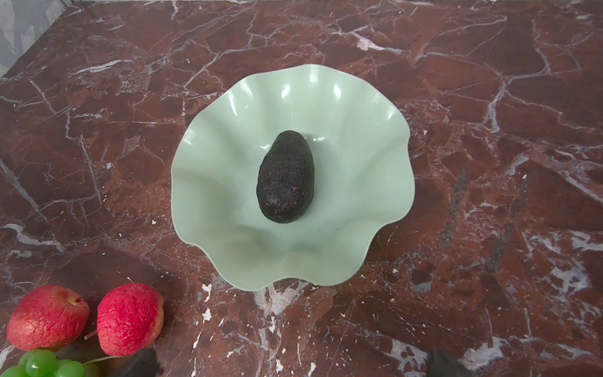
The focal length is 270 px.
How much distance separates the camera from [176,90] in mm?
420

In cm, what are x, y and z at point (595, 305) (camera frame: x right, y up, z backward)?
(23.4, -8.8, -22.4)

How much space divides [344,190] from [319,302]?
110 mm

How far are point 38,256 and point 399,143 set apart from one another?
1.393 feet

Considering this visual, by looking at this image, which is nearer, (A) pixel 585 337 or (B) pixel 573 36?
(A) pixel 585 337

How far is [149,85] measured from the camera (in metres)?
0.435

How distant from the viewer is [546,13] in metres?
0.388

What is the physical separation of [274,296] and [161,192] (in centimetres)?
19.0

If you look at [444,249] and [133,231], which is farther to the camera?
[133,231]

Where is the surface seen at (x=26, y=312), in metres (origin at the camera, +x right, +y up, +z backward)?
(-0.239, -0.101, -0.218)

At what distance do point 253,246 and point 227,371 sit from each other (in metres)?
0.105

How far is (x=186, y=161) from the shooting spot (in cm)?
27.8

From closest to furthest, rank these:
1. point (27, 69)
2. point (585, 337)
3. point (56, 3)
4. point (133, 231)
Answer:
point (585, 337), point (133, 231), point (27, 69), point (56, 3)

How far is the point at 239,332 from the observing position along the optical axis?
0.799 feet

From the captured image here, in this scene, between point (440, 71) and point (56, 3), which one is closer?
point (440, 71)

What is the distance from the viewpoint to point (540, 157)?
0.957 feet

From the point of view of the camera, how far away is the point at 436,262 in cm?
25.3

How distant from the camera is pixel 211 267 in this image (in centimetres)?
27.7

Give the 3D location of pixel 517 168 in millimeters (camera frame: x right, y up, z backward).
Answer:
(218, 17, -289)

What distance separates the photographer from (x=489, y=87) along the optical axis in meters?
0.342

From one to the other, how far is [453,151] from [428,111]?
5.8 centimetres

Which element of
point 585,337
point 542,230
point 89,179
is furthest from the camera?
point 89,179

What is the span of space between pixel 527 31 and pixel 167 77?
0.510 m
